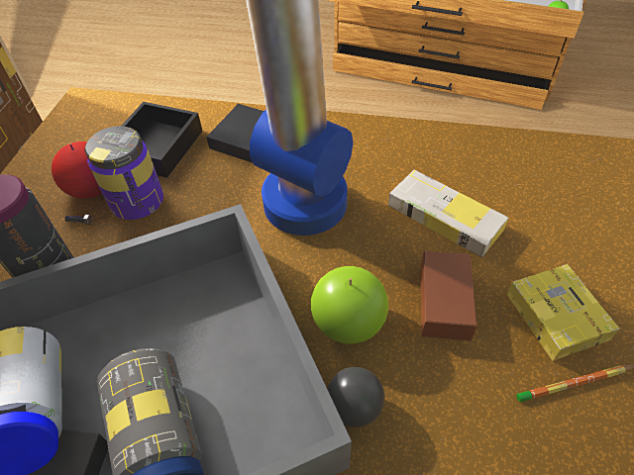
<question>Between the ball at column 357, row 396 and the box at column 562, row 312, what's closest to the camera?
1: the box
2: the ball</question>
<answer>2</answer>
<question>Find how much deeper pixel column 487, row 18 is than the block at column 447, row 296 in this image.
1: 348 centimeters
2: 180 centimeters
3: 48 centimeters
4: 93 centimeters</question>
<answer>4</answer>
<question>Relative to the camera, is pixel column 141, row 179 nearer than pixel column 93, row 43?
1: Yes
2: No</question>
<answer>1</answer>
